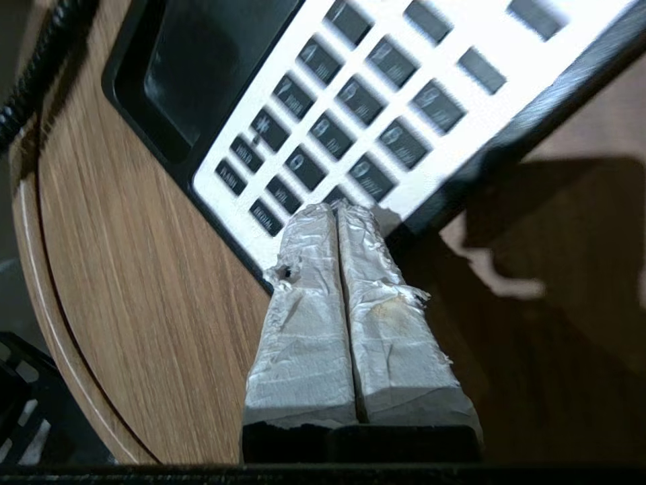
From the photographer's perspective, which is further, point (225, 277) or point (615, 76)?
point (225, 277)

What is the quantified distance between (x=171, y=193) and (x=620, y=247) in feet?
0.621

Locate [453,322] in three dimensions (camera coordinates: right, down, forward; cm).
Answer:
(5.1, 3.1, 17.4)

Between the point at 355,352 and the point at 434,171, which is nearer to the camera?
the point at 355,352

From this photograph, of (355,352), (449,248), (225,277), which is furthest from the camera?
(225,277)

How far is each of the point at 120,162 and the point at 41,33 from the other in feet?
0.278

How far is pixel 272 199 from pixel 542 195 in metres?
0.094

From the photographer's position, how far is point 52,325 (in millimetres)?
261

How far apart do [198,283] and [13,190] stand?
0.477 feet

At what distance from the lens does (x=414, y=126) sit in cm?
12.9

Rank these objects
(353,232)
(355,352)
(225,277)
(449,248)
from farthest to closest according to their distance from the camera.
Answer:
(225,277) → (449,248) → (353,232) → (355,352)

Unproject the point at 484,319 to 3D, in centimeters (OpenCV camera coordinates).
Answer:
(6.2, 3.0, 17.0)

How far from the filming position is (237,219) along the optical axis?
0.166 m

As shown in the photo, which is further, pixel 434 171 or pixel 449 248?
pixel 449 248

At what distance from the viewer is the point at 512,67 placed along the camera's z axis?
0.377 ft

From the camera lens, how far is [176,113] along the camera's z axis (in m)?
0.181

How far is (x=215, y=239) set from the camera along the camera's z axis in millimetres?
209

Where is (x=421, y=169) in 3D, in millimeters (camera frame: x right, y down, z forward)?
(29, -22, 131)

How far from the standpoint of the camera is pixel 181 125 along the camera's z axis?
0.182 m

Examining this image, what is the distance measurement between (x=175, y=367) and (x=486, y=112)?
19.6 cm

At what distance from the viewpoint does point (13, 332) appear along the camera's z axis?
1.543 feet

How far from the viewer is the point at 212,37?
154 millimetres
